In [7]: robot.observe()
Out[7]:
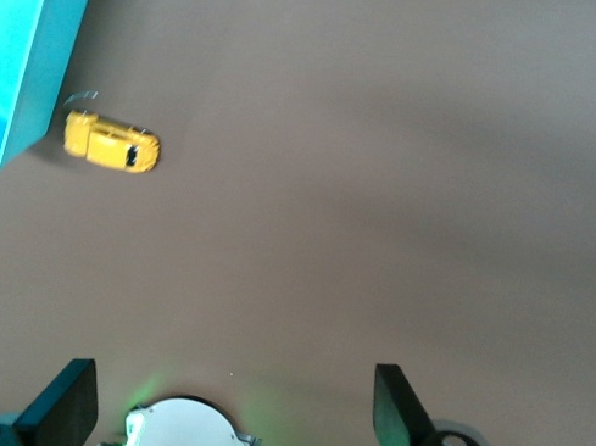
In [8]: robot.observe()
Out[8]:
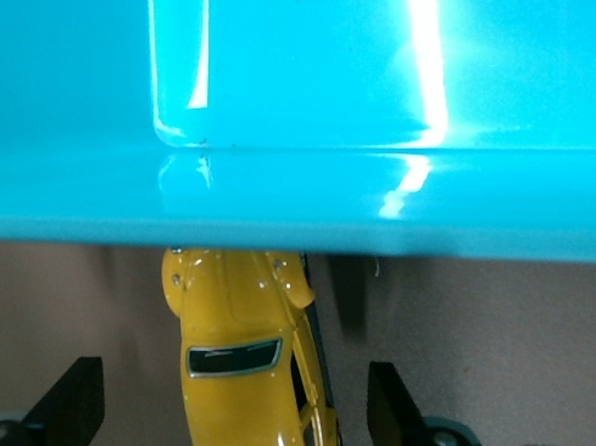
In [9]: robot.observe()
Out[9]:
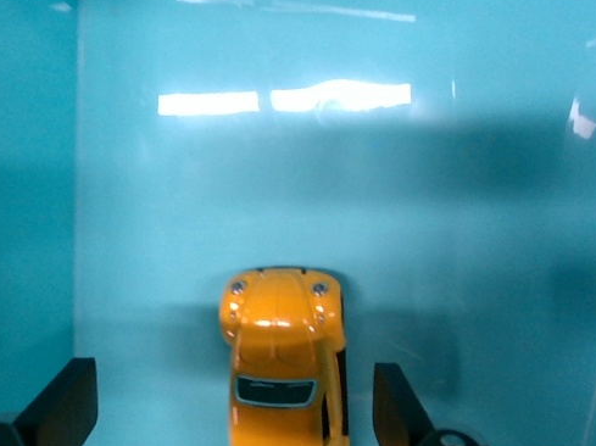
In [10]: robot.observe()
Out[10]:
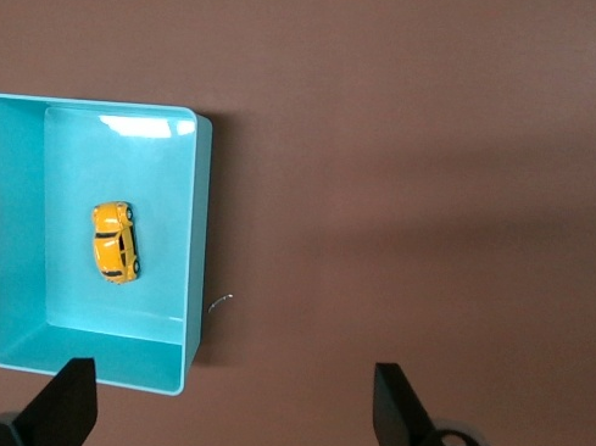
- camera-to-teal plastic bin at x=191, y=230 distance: 52.1 cm
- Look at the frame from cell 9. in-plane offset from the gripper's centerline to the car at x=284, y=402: right: 1.7 cm, down: 0.9 cm
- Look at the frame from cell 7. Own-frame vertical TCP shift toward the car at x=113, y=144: up
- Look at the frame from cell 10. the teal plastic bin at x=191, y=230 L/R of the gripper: left
